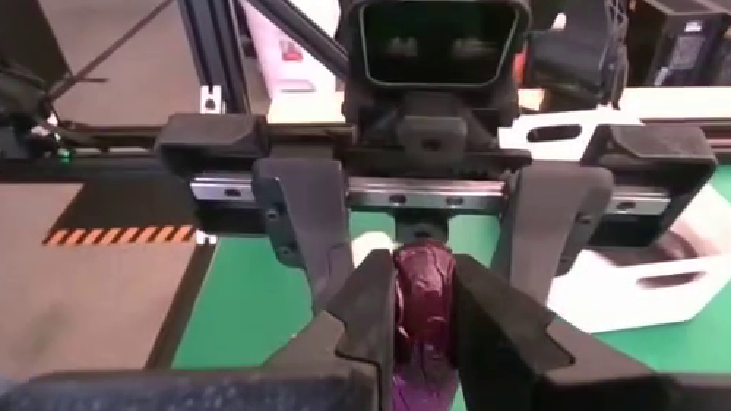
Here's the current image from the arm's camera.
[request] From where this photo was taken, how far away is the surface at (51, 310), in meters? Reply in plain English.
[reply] Roughly 1.42 m.
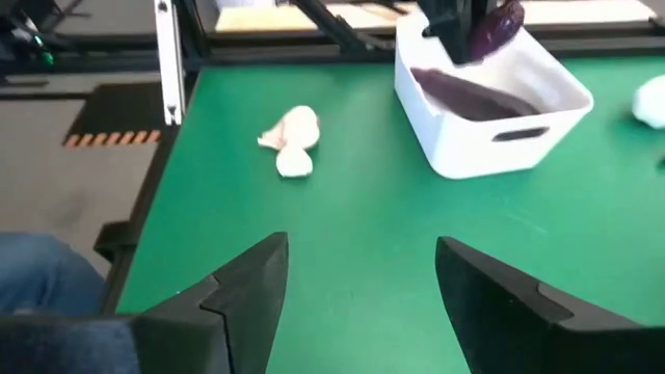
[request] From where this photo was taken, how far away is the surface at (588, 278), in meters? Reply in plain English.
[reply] Roughly 0.28 m.
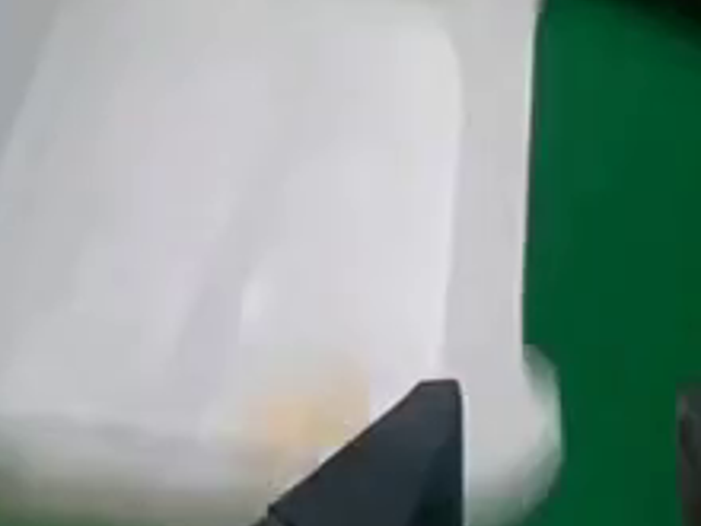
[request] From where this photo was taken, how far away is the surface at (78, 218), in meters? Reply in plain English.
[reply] Roughly 0.27 m.
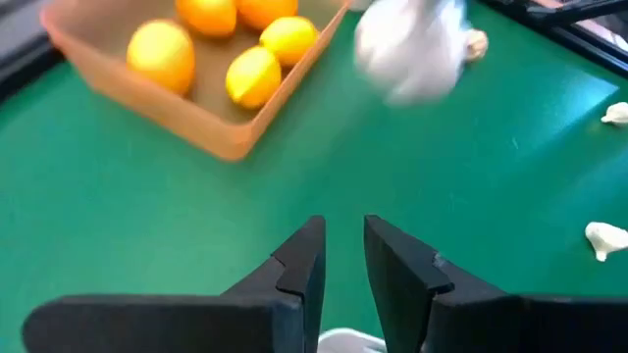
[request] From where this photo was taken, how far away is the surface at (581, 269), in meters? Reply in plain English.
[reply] Roughly 0.35 m.
